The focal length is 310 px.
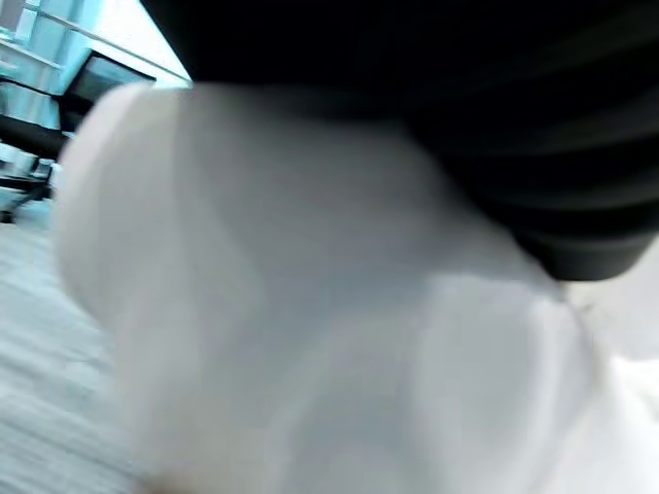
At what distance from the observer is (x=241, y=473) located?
7.1 cm

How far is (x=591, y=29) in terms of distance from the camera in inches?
1.66

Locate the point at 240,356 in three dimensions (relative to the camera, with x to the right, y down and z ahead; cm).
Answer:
(-2.2, 2.2, 6.9)

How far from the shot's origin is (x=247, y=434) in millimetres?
69

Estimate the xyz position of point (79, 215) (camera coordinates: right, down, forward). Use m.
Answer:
(-0.079, -0.013, 0.095)

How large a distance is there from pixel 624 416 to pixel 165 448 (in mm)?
123

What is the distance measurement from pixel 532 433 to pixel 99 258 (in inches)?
4.92

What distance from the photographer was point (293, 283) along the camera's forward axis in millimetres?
71

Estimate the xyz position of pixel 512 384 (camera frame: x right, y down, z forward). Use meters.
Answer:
(0.039, 0.029, 0.071)

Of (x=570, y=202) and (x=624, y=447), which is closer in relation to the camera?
(x=570, y=202)

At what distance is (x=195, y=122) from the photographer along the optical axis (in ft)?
0.266

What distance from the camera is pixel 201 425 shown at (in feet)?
0.235

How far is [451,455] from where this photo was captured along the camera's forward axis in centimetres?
6.5

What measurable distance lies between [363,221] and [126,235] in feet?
0.228

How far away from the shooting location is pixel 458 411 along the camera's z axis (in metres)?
0.068

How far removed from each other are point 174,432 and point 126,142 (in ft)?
0.257

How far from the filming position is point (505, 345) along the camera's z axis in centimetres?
7.2

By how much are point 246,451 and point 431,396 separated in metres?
0.043

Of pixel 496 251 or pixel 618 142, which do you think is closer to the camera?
pixel 618 142
